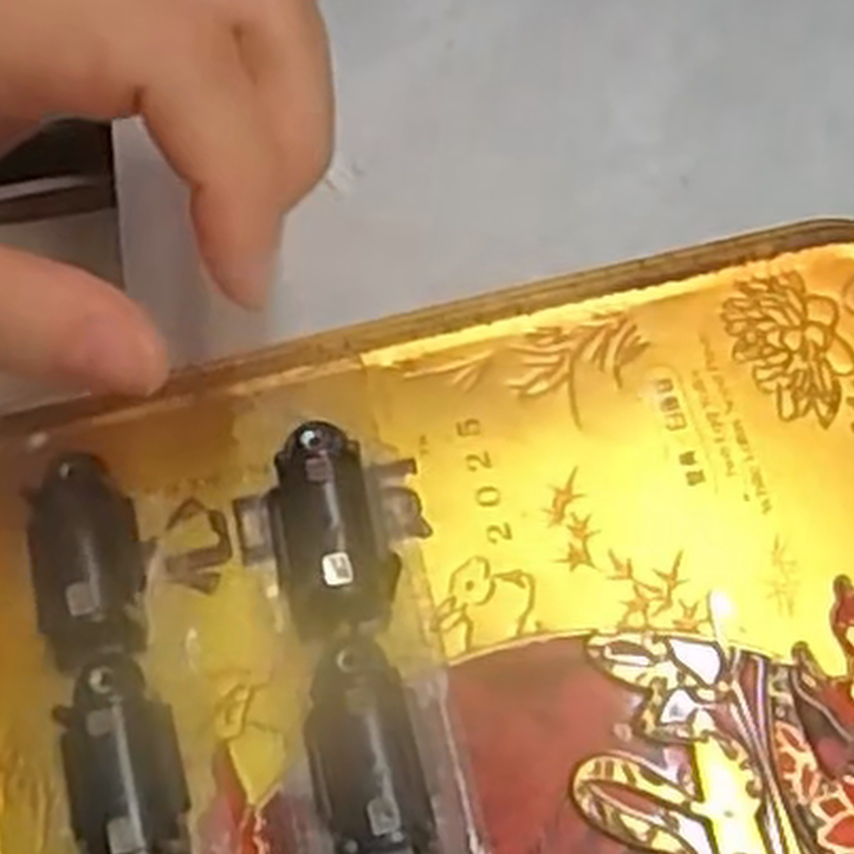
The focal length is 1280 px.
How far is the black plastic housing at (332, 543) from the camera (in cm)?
21.7
